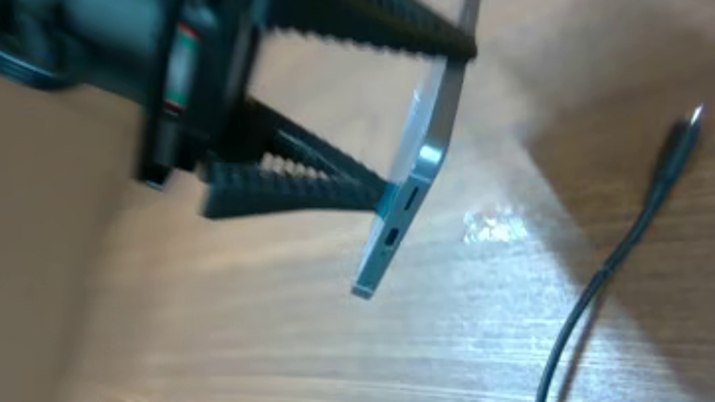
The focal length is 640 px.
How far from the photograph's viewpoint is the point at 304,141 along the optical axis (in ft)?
0.919

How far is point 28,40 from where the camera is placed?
212 millimetres

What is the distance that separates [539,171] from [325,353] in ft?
0.576

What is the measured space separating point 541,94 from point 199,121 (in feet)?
0.610

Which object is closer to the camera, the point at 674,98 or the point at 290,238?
the point at 674,98

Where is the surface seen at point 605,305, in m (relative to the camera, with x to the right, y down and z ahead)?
(0.100, 0.043, 0.264)

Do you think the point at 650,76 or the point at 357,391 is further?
the point at 357,391

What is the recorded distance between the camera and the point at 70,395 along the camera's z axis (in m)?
0.763

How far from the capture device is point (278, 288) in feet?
1.537

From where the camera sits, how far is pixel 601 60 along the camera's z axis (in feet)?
1.010

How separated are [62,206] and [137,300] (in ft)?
0.943

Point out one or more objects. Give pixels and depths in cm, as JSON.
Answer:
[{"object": "phone", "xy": [410, 189], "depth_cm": 19.5}]

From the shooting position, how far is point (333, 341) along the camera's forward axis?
1.298ft

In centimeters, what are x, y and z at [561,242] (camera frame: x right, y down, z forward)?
(9.1, 1.9, 29.1)

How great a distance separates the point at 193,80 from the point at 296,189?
0.064m

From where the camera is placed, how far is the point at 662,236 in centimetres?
25.5

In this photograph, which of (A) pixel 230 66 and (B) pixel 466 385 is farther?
(B) pixel 466 385

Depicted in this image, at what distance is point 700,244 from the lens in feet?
0.797
